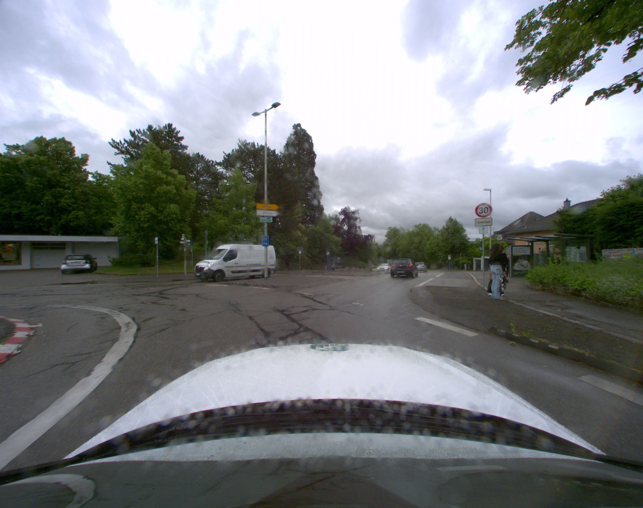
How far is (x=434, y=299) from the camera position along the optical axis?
7.33 m

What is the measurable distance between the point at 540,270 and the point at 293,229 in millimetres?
25766

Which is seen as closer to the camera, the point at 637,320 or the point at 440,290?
the point at 637,320

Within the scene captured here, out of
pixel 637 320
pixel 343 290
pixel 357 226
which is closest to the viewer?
pixel 637 320

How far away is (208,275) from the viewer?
14433 millimetres

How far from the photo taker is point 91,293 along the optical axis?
10.6 m

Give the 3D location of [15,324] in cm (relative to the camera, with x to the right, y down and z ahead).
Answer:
(-664, 151, 514)

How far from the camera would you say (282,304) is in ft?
24.2

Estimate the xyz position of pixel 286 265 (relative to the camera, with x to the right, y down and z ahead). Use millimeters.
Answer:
(-5048, 1587, 30963)

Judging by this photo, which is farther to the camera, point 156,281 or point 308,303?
point 156,281

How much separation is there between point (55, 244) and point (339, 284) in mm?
29506

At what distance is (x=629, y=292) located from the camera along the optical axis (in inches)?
211

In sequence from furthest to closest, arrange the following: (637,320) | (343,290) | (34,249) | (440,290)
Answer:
(34,249), (343,290), (440,290), (637,320)

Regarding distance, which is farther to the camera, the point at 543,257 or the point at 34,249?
the point at 34,249

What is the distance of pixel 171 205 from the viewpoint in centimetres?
1892

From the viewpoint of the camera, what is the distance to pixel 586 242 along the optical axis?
13.3 m

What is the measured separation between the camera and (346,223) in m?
46.9

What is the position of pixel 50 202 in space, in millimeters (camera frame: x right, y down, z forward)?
(-36398, -6586, 31813)

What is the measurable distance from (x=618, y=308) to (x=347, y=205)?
41.4 metres

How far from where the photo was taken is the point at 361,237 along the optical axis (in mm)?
51351

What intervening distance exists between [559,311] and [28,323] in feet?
39.5

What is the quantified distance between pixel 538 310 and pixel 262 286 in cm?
1046

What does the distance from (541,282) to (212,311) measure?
11116 millimetres
